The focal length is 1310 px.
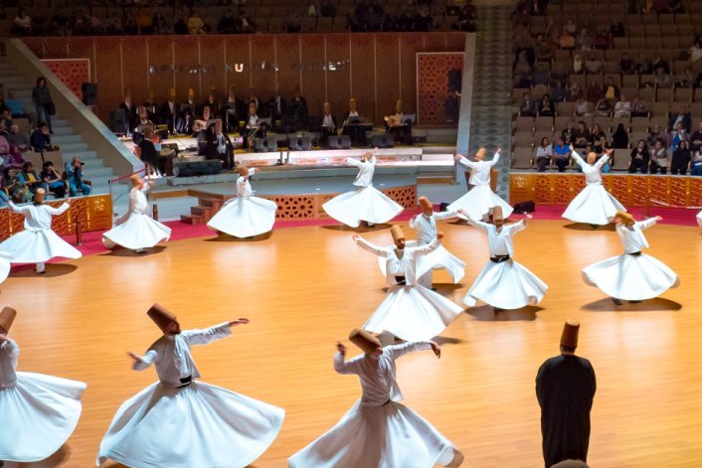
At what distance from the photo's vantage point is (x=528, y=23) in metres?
32.7

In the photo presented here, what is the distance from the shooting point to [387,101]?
1336 inches

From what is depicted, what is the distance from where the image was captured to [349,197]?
22.8 metres

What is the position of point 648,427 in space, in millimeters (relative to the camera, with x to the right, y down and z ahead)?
(2518, 1640, 10846)

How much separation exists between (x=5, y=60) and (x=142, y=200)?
35.0 feet

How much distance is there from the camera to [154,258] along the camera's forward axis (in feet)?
66.0

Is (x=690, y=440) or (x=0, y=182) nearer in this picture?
(x=690, y=440)

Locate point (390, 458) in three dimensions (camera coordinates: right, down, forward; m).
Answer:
(0.28, 1.58, 9.14)

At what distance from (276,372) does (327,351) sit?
950mm

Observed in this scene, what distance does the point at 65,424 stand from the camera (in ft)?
34.6

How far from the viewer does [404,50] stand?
110 feet

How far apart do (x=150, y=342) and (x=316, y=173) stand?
500 inches

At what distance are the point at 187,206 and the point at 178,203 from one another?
0.17 metres

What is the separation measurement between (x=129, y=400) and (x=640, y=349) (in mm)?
5805

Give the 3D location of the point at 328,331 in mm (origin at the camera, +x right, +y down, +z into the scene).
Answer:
(-248, 1097, 14719)

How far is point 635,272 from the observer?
15.6m

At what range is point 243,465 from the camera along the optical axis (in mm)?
9717

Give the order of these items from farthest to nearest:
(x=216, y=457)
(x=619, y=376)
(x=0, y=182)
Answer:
(x=0, y=182) → (x=619, y=376) → (x=216, y=457)

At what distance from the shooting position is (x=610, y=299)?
53.2 ft

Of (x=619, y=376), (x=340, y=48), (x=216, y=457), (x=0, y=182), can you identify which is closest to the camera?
(x=216, y=457)

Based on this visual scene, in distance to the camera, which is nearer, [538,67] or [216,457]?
[216,457]

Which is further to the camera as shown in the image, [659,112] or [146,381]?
[659,112]

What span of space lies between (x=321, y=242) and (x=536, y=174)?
641cm
